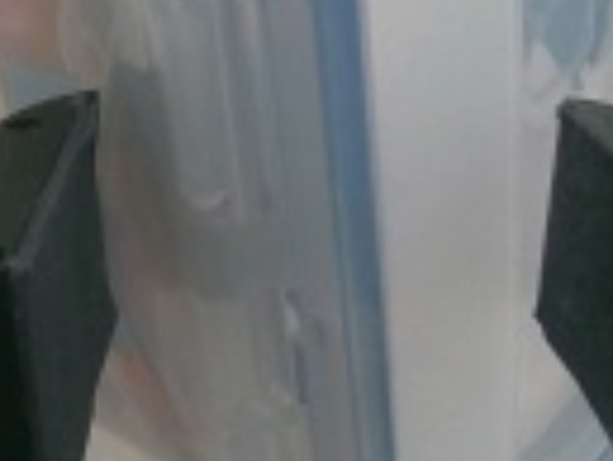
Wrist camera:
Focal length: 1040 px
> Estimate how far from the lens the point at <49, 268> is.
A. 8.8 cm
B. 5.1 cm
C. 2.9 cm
A
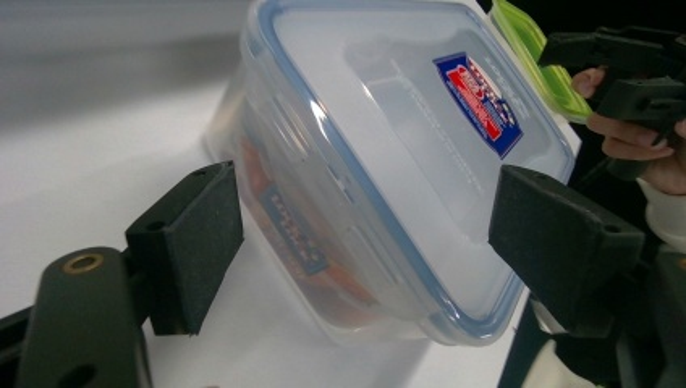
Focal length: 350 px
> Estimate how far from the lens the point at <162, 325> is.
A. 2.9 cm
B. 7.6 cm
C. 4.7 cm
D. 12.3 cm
B
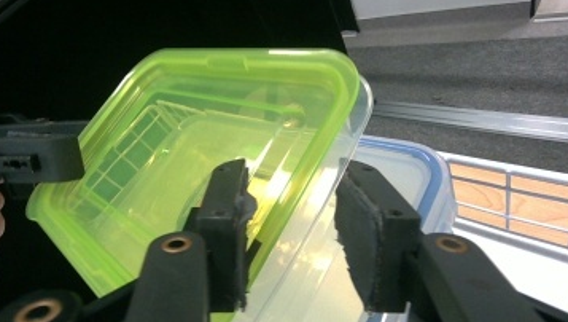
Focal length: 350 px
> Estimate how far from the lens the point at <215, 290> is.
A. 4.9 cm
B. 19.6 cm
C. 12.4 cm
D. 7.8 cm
D
